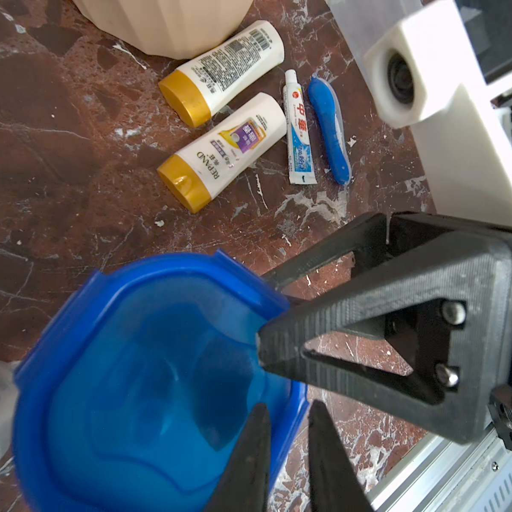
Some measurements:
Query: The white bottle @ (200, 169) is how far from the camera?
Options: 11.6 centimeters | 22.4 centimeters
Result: 22.4 centimeters
